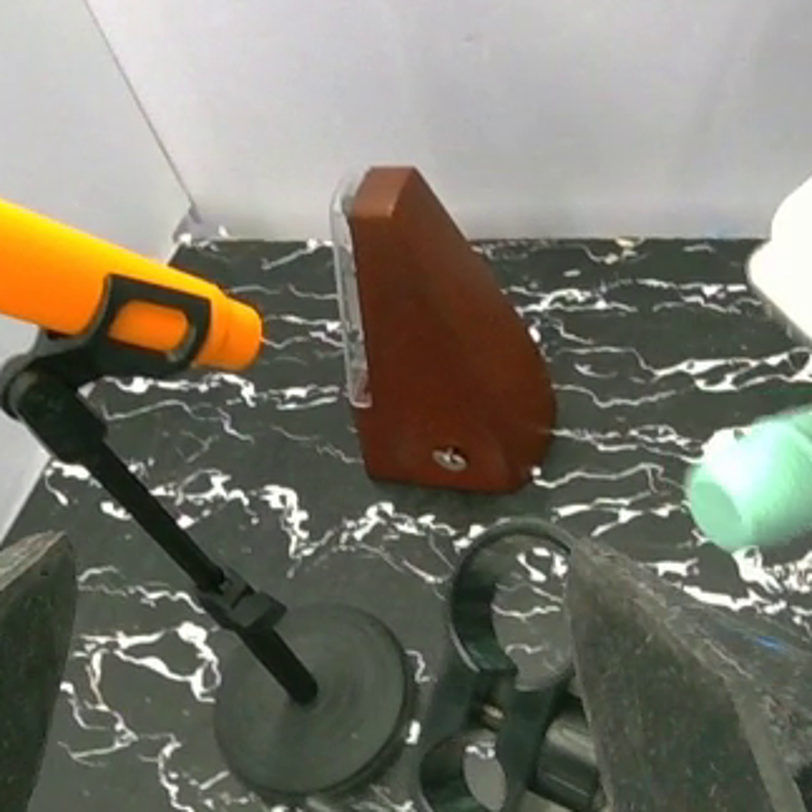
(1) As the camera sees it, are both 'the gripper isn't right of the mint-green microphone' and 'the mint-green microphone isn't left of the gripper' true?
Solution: yes
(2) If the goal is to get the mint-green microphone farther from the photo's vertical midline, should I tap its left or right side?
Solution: left
